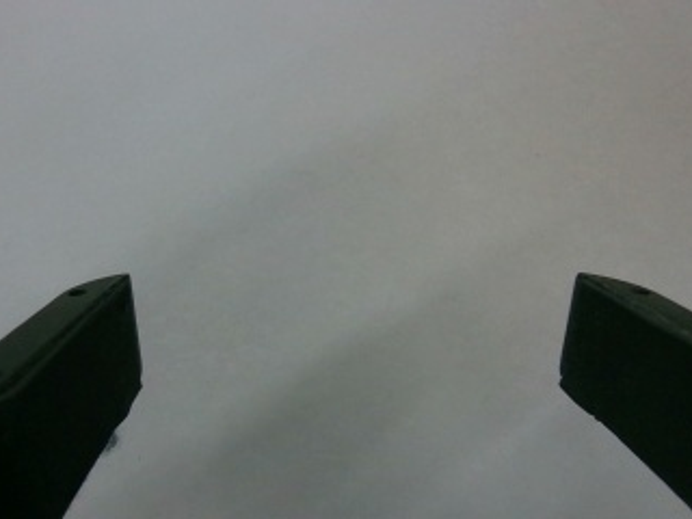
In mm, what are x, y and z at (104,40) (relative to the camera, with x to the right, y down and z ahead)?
(-108, -99, 202)

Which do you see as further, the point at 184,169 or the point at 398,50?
the point at 398,50

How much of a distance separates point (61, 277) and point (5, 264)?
0.072 feet

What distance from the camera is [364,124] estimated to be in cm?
18.1

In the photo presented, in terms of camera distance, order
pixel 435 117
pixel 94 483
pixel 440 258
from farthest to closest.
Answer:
pixel 435 117 > pixel 440 258 > pixel 94 483

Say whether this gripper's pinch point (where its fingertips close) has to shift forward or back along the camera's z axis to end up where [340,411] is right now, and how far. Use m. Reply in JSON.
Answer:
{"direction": "forward", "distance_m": 0.021}

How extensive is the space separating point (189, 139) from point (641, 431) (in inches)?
6.48

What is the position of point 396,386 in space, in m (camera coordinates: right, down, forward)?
(0.015, 0.037, 0.139)

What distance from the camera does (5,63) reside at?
19.6 centimetres

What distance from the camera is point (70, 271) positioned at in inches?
6.04

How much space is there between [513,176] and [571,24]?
8.6 cm

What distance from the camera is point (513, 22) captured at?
206mm

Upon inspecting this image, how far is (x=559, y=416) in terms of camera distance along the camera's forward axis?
136 millimetres

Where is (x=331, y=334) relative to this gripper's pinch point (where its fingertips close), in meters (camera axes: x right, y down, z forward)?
(-0.006, 0.015, 0.031)

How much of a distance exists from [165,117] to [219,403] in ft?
0.377

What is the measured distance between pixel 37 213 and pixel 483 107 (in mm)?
172

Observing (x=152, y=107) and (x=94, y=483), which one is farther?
(x=152, y=107)

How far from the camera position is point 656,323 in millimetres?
75

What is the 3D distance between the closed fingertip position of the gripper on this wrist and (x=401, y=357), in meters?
0.039

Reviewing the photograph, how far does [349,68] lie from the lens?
7.64 inches

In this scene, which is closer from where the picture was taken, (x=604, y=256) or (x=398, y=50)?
(x=604, y=256)

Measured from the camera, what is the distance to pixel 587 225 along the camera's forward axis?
16.2cm

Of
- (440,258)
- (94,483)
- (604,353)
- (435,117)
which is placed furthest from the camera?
(435,117)

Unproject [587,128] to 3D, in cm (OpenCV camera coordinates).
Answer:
(9.0, -4.9, 18.1)

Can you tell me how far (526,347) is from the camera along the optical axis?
0.144 meters

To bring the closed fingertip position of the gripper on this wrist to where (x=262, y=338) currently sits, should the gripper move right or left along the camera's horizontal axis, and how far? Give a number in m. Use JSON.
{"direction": "left", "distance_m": 0.028}
